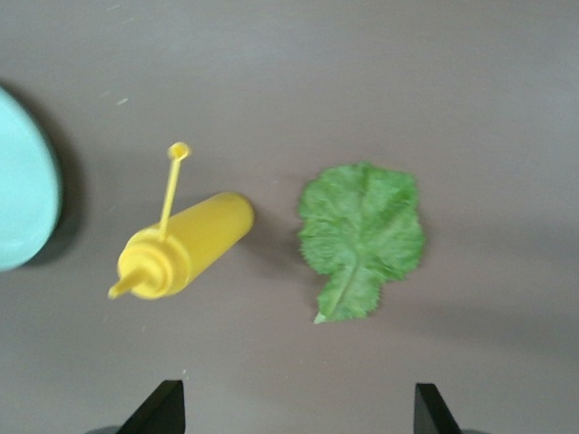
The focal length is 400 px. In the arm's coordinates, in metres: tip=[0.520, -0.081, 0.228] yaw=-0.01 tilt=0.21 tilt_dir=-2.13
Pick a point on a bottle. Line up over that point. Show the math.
Bottle: at (166, 254)
Spot straight below the gripper: (341, 243)
Error right in the picture ≈ -0.100 m
Error up in the picture ≈ 0.028 m (measured parallel to the ground, though from here the point appears below the landing spot)
Picture right, in the arm's axes = (cos(yaw), sin(yaw)) = (cos(-0.01), sin(-0.01)) = (1.000, -0.010)
Picture up, in the arm's axes = (-sin(yaw), cos(yaw)) = (0.010, 1.000)
Move = error right * picture right + error up * picture up = -0.100 * (1.000, -0.010) + 0.028 * (0.010, 1.000) = (-0.100, 0.029) m
Target = tip + move = (0.520, -0.081) + (-0.100, 0.029) = (0.420, -0.052) m
Length of the move = sqrt((-0.100)^2 + 0.029^2) = 0.104 m
Lined up before moving (within 0.02 m)? 0.104 >= 0.02, so no
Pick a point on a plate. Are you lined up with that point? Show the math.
Plate: at (31, 181)
Spot straight below the gripper: (341, 243)
Error right in the picture ≈ -0.318 m
Error up in the picture ≈ 0.054 m
Picture right, in the arm's axes = (cos(yaw), sin(yaw)) = (cos(-0.01), sin(-0.01)) = (1.000, -0.010)
Picture up, in the arm's axes = (-sin(yaw), cos(yaw)) = (0.010, 1.000)
Move = error right * picture right + error up * picture up = -0.318 * (1.000, -0.010) + 0.054 * (0.010, 1.000) = (-0.317, 0.057) m
Target = tip + move = (0.520, -0.081) + (-0.317, 0.057) = (0.203, -0.024) m
Length of the move = sqrt((-0.317)^2 + 0.057^2) = 0.322 m
Lined up (within 0.02 m)? 0.322 >= 0.02, so no
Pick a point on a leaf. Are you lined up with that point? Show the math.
Leaf: at (362, 235)
Spot straight below the gripper: (341, 243)
Error right in the picture ≈ 0.019 m
Error up in the picture ≈ 0.007 m
Picture right, in the arm's axes = (cos(yaw), sin(yaw)) = (cos(-0.01), sin(-0.01)) = (1.000, -0.010)
Picture up, in the arm's axes = (-sin(yaw), cos(yaw)) = (0.010, 1.000)
Move = error right * picture right + error up * picture up = 0.019 * (1.000, -0.010) + 0.007 * (0.010, 1.000) = (0.019, 0.007) m
Target = tip + move = (0.520, -0.081) + (0.019, 0.007) = (0.539, -0.074) m
Length of the move = sqrt(0.019^2 + 0.007^2) = 0.02025 m
Lined up (within 0.02 m)? 0.02025 >= 0.02, so no
